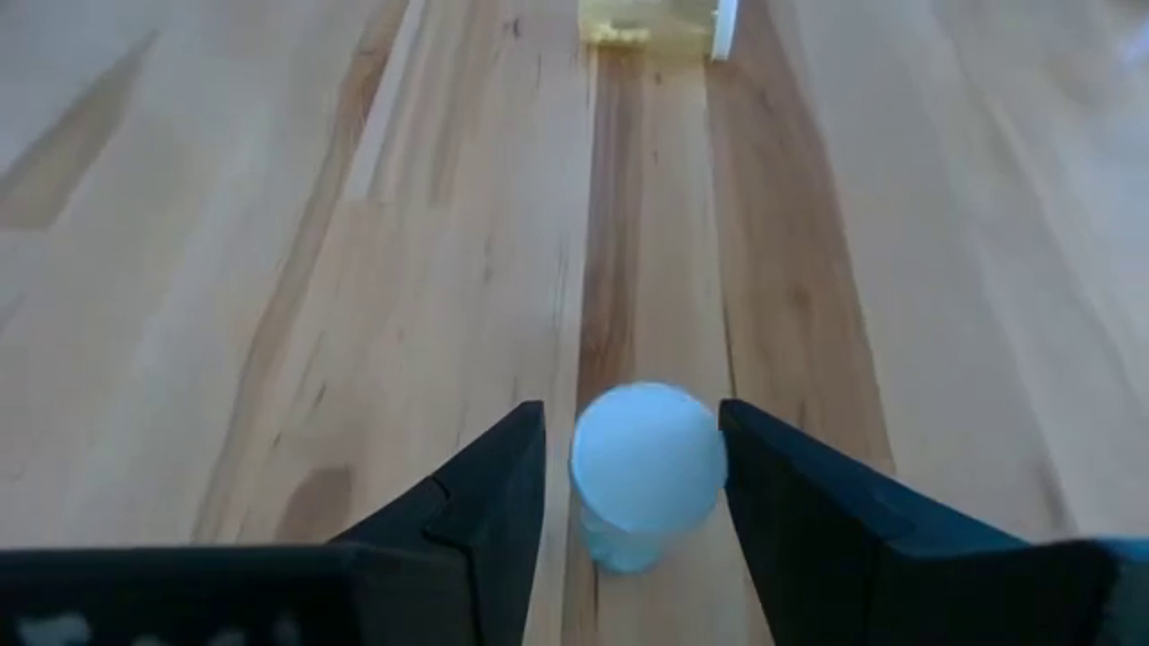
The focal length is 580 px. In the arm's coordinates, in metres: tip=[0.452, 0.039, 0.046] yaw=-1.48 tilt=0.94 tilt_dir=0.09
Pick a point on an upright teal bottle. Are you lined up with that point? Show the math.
Upright teal bottle: at (649, 471)
Where the gripper would land, going straight down: (642, 422)
Offset right in the picture ≈ 0.000 m
Offset up in the picture ≈ -0.012 m
Picture right, in the arm's axes = (cos(yaw), sin(yaw)) = (cos(-1.48), sin(-1.48)) = (0.091, -0.996)
Picture up, in the arm's axes = (-sin(yaw), cos(yaw)) = (0.996, 0.091)
Move = offset right × picture right + offset up × picture up = 0.000 × (0.091, -0.996) + (-0.012) × (0.996, 0.091) = (-0.012, -0.001) m
Goal = tip + move = (0.452, 0.039) + (-0.012, -0.001) = (0.440, 0.038) m
Distance to move = √((-0.012)² + (-0.001)²) = 0.012 m
Lined up (within 0.02 m)? 0.012 < 0.02, so yes
